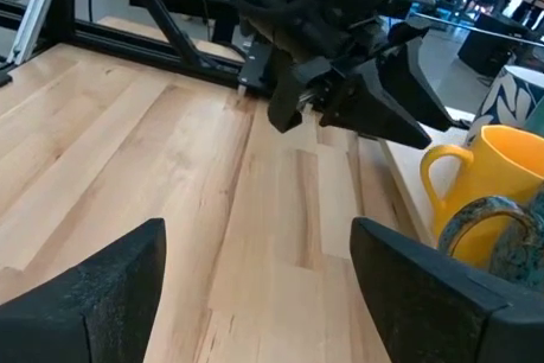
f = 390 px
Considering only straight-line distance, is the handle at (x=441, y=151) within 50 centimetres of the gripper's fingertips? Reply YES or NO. YES
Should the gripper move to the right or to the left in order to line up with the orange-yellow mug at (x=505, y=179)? right
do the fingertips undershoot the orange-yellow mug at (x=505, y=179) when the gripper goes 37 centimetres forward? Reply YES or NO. NO
